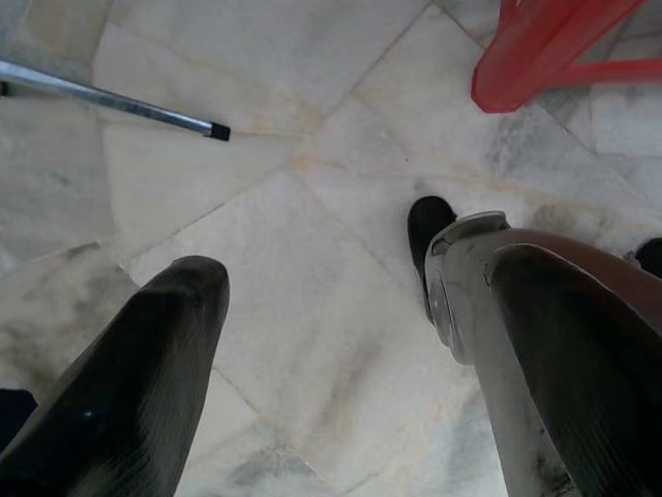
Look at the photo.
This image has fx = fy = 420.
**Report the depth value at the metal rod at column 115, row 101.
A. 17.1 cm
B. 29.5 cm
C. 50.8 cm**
C.

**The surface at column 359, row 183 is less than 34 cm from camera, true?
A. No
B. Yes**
A.

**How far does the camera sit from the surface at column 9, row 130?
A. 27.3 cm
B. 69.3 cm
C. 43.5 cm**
B.

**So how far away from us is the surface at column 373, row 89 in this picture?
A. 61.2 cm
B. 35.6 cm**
A.

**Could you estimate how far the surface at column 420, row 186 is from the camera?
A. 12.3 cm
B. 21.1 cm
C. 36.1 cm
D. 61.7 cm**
D.

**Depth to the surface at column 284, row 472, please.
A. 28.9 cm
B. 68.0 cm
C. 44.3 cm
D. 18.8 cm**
B.

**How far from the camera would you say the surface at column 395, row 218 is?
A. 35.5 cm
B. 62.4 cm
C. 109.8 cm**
B.

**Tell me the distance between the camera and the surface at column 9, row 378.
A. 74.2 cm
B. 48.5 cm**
A.

